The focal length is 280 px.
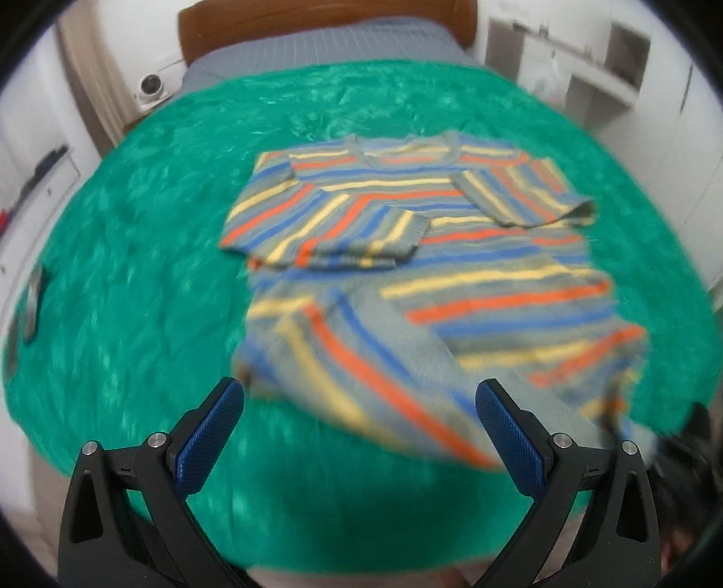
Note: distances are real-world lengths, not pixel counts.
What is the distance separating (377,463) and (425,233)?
174mm

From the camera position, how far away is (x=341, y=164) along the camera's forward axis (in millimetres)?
273

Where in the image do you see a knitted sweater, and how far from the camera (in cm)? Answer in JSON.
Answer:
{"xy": [406, 253], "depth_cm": 20.6}

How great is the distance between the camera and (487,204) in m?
0.237

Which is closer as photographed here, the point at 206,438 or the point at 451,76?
the point at 206,438

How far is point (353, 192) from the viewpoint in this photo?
24.2 centimetres

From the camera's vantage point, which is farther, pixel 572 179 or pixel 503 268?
pixel 572 179

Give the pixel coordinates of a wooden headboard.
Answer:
(316, 17)

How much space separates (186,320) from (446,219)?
0.784 ft

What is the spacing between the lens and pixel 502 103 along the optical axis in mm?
425

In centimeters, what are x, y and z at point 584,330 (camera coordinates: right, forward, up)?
(18.2, 16.8, -2.4)

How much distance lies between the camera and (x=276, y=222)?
0.219m

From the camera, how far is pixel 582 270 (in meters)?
0.196

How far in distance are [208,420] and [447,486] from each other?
0.142 metres

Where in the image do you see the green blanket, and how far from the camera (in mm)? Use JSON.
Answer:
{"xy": [135, 271], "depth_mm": 229}

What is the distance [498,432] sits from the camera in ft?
0.269

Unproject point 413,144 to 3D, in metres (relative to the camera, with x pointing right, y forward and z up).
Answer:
(0.068, 0.309, 0.200)

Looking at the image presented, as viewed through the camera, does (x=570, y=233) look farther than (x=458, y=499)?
Yes

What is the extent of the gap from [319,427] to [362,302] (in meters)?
0.085

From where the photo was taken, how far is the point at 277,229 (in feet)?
0.706
